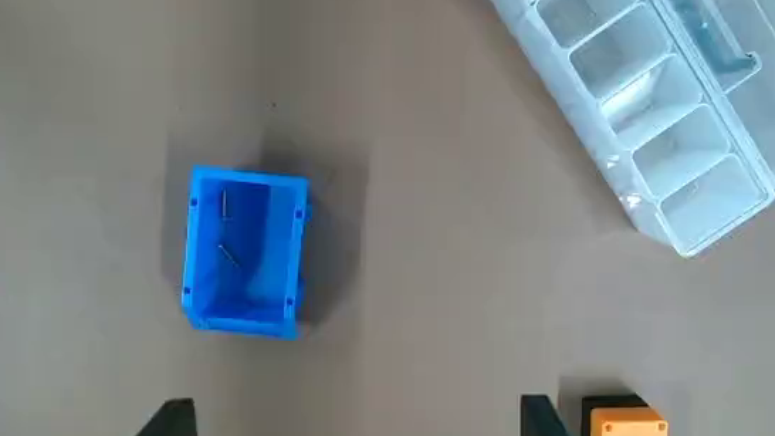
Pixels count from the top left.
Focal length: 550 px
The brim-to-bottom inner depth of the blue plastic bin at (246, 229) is 76 mm.
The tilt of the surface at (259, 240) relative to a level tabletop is 0 deg.
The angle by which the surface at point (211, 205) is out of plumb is 6 deg.
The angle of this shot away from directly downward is 7 deg.
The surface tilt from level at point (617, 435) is 1 deg.
